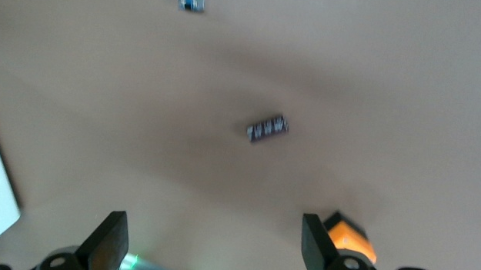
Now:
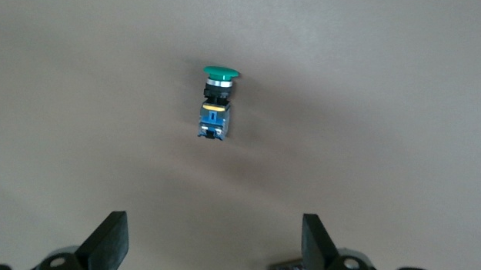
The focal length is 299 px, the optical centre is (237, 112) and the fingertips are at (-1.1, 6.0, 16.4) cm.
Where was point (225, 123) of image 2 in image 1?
out of view
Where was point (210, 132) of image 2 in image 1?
[188, 5]
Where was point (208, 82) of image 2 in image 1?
out of view
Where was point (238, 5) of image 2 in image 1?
out of view
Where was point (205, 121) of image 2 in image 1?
out of view
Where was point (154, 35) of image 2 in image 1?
out of view
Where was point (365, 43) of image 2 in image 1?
out of view
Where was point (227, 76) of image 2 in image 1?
out of view
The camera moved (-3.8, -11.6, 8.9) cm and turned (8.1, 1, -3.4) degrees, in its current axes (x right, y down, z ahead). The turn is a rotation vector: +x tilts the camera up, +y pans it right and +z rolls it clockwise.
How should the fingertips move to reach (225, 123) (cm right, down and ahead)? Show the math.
In image 1: out of view, so can't triangulate
Depth by eye ≈ 33.5 cm
Right of the camera = (x - centre x) · depth / focal length = (225 - 237) · 33.5 / 299 = -1.3 cm
Down from the camera = (y - centre y) · depth / focal length = (123 - 112) · 33.5 / 299 = 1.2 cm
Offset = (right, down, depth) - fingertips = (-1.3, 1.2, 33.5) - (-1.1, 6.0, 16.4) = (-0.2, -4.8, 17.1) cm
Between the fingers? no
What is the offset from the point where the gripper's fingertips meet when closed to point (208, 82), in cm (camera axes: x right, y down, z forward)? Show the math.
In image 1: out of view, so can't triangulate
Depth by eye ≈ 32.2 cm
Right of the camera = (x - centre x) · depth / focal length = (208 - 237) · 32.2 / 299 = -3.1 cm
Down from the camera = (y - centre y) · depth / focal length = (82 - 112) · 32.2 / 299 = -3.2 cm
Offset = (right, down, depth) - fingertips = (-3.1, -3.2, 32.2) - (-1.1, 6.0, 16.4) = (-2.0, -9.2, 15.8) cm
Between the fingers? no
